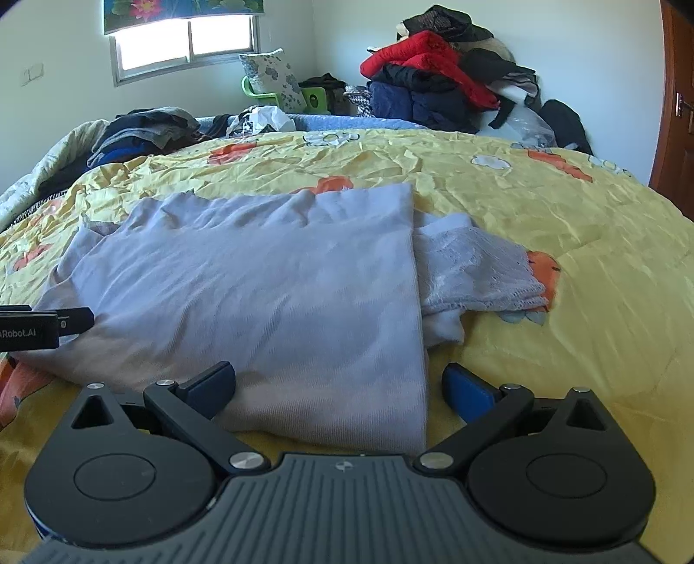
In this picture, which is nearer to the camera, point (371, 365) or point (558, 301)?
point (371, 365)

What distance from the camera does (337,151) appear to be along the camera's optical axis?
47.8 centimetres

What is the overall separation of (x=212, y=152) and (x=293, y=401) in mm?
558

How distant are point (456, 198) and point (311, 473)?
1.040 feet

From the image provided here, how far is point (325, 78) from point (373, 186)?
2450 mm

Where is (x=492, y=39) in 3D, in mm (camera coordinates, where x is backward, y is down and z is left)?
(-1250, -1398, -841)

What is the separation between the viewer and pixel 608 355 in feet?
0.457

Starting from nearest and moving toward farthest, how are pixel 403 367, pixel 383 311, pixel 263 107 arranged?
pixel 403 367 < pixel 383 311 < pixel 263 107

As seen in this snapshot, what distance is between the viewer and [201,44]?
1624 millimetres

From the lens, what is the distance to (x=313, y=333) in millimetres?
169

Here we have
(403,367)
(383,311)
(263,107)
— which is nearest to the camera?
(403,367)

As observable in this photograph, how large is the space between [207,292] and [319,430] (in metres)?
0.117

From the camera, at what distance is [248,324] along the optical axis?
175 millimetres

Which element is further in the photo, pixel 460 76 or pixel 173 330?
pixel 460 76

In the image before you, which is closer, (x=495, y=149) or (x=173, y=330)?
(x=173, y=330)

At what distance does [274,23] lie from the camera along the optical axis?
1881 millimetres

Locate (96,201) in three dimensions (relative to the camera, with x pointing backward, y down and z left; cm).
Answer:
(-40.1, -14.5, 40.3)

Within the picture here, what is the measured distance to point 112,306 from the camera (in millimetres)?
191

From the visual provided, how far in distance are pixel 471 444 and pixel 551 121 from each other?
189.1cm

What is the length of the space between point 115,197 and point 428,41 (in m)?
1.386

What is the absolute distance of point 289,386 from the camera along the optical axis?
14.3cm

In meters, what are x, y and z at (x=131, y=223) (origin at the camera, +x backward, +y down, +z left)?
(-0.296, -0.074, 0.233)

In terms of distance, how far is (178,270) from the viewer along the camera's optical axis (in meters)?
0.221
